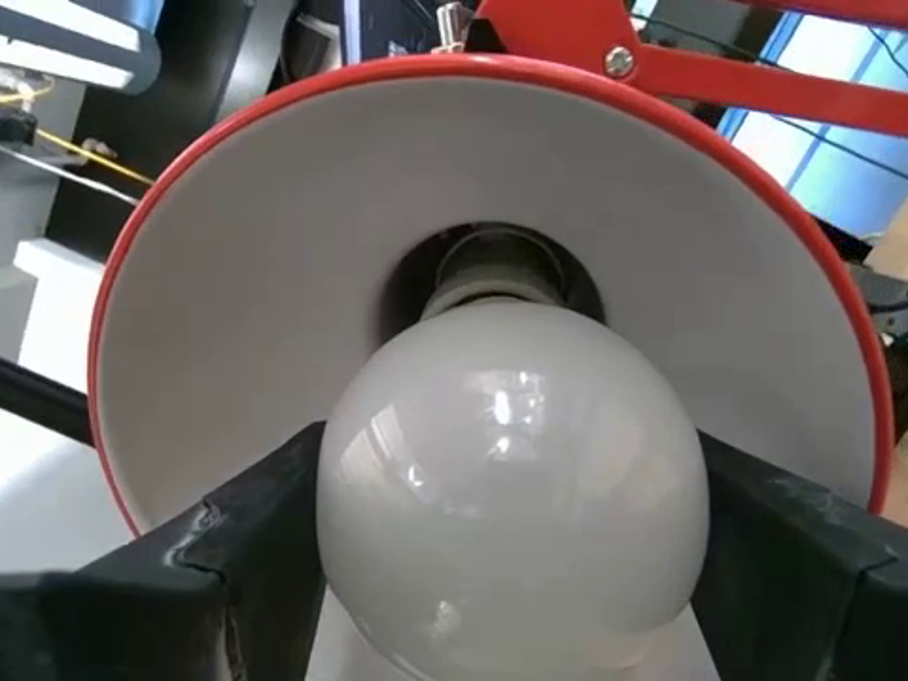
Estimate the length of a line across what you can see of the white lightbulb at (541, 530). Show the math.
Real size ≈ 5.2 cm
Opposite edges: (357, 373), (658, 629)
Size in the image = √((658 - 357)² + (629 - 373)²) = 395 px
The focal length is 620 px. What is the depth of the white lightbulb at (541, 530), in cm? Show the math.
Distance = focal length · real size / size in the image = 620 · 5.2 / 395 = 8.2 cm
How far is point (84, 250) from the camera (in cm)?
330.1
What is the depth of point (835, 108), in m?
0.161
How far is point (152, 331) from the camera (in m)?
0.123
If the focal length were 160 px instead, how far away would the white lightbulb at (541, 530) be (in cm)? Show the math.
Distance = focal length · real size / size in the image = 160 · 5.2 / 395 = 2.1 cm
